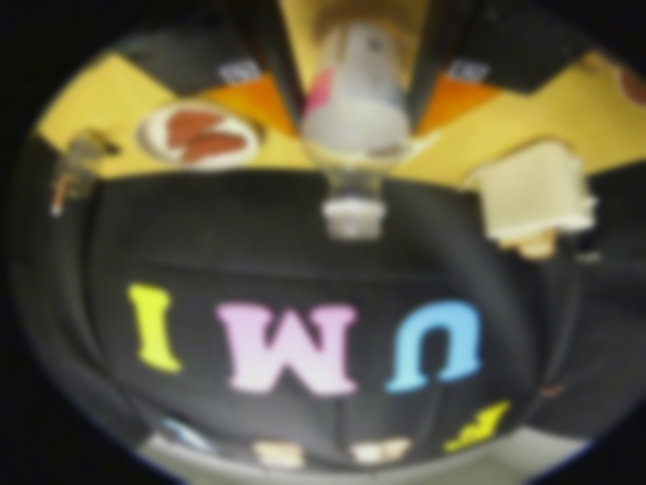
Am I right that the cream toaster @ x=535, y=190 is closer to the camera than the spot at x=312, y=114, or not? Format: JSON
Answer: {"answer": false}
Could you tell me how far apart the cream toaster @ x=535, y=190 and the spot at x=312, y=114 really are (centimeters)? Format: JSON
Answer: {"answer_cm": 37.9}
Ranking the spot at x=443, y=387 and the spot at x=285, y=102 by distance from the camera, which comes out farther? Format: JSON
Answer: {"answer": "spot at x=443, y=387"}
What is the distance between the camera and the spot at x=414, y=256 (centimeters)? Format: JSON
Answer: {"answer_cm": 58.5}
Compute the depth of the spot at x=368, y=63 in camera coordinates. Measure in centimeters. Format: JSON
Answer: {"answer_cm": 9.2}
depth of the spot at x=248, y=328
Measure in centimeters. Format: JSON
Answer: {"answer_cm": 53.4}
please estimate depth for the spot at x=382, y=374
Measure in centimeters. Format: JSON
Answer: {"answer_cm": 54.7}
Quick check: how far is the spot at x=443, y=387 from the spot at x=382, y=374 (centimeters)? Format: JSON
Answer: {"answer_cm": 23.5}
